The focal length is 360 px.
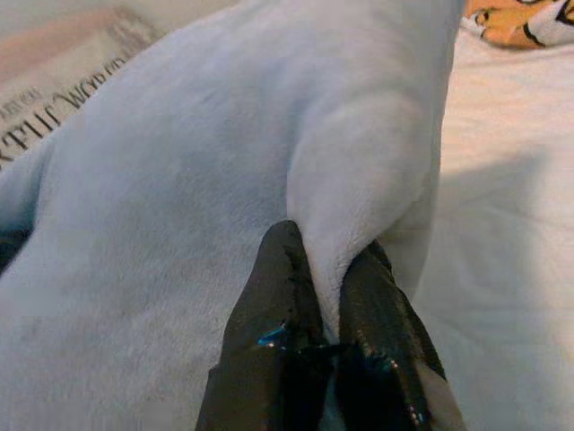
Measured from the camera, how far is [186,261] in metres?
0.102

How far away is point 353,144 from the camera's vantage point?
0.282ft

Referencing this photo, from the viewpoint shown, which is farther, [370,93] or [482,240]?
[482,240]

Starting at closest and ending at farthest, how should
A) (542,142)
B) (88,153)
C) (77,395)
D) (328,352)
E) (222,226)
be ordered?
(328,352) → (77,395) → (222,226) → (88,153) → (542,142)

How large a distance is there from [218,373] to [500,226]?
0.316 metres

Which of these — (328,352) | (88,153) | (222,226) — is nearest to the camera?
(328,352)

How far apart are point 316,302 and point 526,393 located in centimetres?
22.2

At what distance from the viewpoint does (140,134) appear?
0.404ft

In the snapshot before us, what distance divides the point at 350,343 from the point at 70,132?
13.7 centimetres

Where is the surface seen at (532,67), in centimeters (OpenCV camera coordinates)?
(32.2, -19.2, 47.0)

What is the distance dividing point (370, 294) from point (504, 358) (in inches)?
8.91

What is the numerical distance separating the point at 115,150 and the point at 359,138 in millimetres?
85

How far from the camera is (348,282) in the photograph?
2.61 inches

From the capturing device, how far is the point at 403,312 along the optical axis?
2.47 inches

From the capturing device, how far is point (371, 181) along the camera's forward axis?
0.077 meters

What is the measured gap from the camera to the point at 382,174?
7.8 cm

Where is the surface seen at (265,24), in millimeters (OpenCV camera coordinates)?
(-7, -72, 136)

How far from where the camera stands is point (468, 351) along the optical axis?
0.248 metres

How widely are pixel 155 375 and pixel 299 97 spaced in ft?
0.277

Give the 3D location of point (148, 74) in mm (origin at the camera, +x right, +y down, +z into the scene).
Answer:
(-53, -55, 140)

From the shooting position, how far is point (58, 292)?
102mm

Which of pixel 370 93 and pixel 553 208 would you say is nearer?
pixel 370 93

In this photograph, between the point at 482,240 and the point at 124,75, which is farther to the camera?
the point at 482,240
